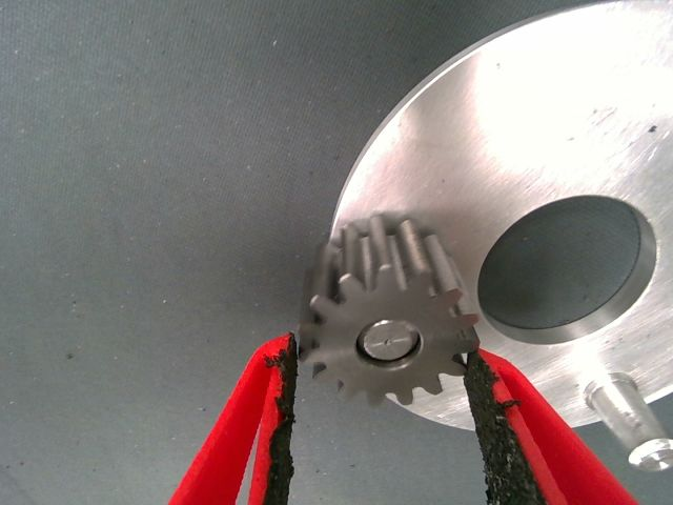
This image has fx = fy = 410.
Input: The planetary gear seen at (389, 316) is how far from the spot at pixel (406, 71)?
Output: ~2.3 in
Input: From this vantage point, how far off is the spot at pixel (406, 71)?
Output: ~3.8 in
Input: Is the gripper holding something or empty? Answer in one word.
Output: Holding
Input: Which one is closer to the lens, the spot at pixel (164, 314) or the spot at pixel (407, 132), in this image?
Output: the spot at pixel (407, 132)
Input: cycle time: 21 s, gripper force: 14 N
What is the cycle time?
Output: 21 seconds
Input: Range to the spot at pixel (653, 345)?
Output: ~5.2 in
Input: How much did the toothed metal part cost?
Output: The photo can't show what the part cost, so I can't tell.
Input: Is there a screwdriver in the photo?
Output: No, there is no screwdriver in view.
